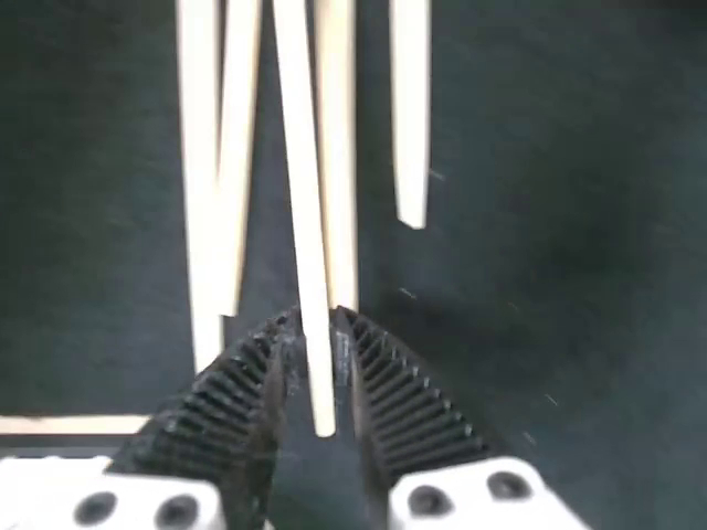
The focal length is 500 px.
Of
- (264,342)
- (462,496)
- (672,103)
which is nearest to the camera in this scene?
(462,496)

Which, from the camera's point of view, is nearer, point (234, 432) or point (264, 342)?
point (234, 432)

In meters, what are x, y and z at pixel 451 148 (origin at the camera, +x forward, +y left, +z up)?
(0.140, -0.029, 0.031)

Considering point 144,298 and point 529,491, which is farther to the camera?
point 144,298

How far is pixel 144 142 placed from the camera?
134 mm

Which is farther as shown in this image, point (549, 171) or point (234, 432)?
point (549, 171)

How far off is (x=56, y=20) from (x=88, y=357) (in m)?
0.094

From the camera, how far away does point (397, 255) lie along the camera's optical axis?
15.0 centimetres

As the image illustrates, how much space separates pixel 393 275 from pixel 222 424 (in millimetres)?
75

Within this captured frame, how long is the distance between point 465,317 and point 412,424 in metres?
0.072

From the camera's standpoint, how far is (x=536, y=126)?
0.457 feet

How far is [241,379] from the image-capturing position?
0.100m

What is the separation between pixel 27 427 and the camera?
0.159 metres

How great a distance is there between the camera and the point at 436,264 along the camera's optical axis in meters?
0.152

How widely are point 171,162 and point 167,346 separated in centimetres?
5.6

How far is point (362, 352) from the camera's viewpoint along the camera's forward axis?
4.54 inches

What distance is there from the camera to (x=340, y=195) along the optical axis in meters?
0.140

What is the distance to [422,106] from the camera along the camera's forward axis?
135 millimetres

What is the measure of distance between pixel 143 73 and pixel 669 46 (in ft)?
0.456

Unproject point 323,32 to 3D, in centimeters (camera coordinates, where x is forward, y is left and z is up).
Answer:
(12.6, 0.6, 5.6)

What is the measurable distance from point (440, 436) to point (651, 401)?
0.412 feet

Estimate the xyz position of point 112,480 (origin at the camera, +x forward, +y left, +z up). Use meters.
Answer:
(0.075, 0.035, -0.033)

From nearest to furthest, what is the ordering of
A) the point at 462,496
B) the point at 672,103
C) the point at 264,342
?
the point at 462,496 < the point at 264,342 < the point at 672,103
